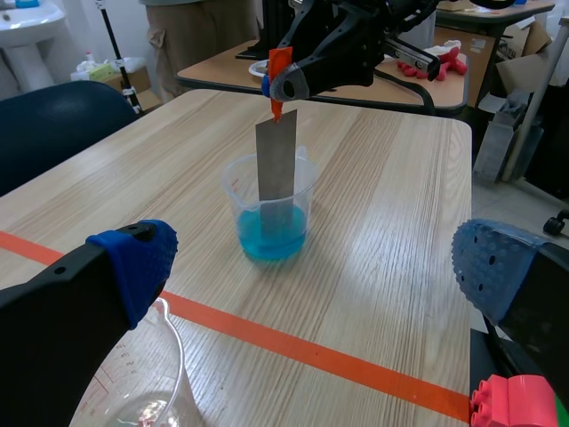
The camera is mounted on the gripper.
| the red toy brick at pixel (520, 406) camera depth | 21.2 cm |
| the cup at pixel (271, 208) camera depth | 32.1 cm |
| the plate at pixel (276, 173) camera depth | 31.5 cm |
